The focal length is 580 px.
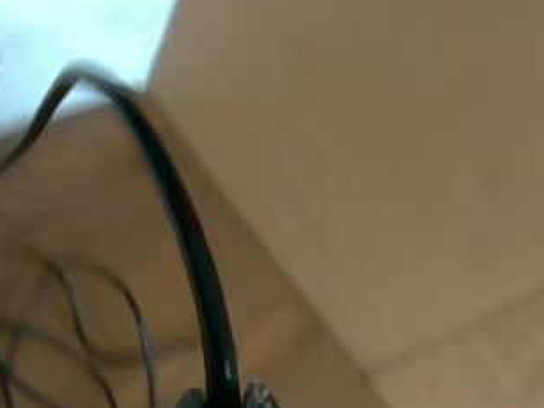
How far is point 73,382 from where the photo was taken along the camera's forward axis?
0.47 metres

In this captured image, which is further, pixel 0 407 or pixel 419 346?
pixel 419 346

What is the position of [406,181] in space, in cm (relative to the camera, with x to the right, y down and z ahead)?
(10.8, -1.7, 48.4)

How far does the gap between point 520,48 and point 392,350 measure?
30.8 centimetres

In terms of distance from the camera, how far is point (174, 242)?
0.59 m

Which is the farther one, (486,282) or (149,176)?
(149,176)

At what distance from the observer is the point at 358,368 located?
2.014 ft

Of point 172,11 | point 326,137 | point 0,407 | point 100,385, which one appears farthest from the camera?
point 172,11

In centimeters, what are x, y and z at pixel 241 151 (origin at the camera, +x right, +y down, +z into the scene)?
(-3.3, -5.4, 60.6)

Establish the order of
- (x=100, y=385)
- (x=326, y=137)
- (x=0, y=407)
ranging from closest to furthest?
(x=0, y=407) < (x=100, y=385) < (x=326, y=137)

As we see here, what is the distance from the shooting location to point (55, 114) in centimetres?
61.1

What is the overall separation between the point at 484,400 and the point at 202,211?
1.083 ft

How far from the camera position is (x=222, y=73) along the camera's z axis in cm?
58.2

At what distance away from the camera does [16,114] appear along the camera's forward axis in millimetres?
564

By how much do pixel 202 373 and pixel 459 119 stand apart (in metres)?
0.31

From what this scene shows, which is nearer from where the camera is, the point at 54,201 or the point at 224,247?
the point at 54,201

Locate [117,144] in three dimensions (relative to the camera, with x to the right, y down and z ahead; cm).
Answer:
(-17.2, -6.6, 62.9)

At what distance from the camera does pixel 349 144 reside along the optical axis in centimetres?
50.9

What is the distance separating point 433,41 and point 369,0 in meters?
0.06

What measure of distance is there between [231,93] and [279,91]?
6.5 cm

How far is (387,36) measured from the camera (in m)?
0.44

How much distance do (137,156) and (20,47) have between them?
178 mm

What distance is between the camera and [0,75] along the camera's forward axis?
503mm
